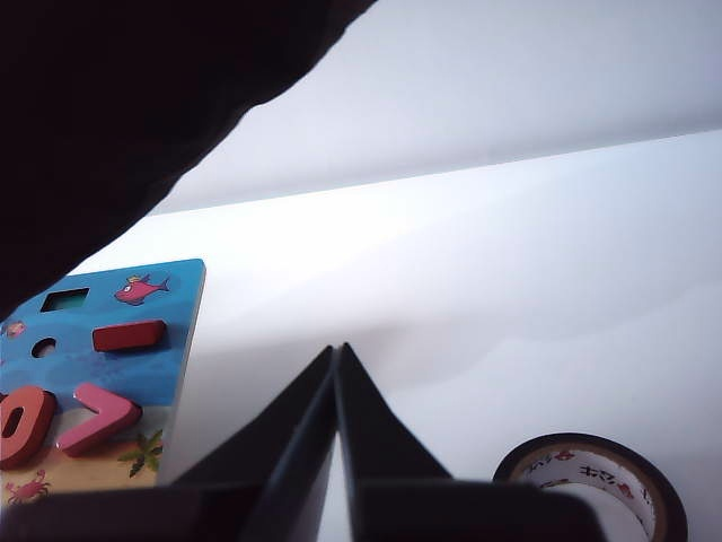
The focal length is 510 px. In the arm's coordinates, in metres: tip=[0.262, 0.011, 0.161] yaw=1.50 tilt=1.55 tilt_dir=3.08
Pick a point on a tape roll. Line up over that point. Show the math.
Tape roll: pixel (562, 457)
Going straight down, the gripper lands: below the picture
Offset right in the picture ≈ 0.072 m
Offset up in the picture ≈ 0.033 m
Picture right, in the arm's axes = (cos(yaw), sin(yaw)) = (cos(1.50), sin(1.50)) = (0.071, 0.997)
Picture up, in the arm's axes = (-sin(yaw), cos(yaw)) = (-0.997, 0.071)
Move = offset right * picture right + offset up * picture up = 0.072 * (0.071, 0.997) + 0.033 * (-0.997, 0.071) = (-0.028, 0.074) m
Target = tip + move = (0.262, 0.011) + (-0.028, 0.074) = (0.234, 0.085) m
Length of the move = sqrt((-0.028)^2 + 0.074^2) = 0.079 m
Already lined up (within 0.02 m)? 0.079 >= 0.02, so no
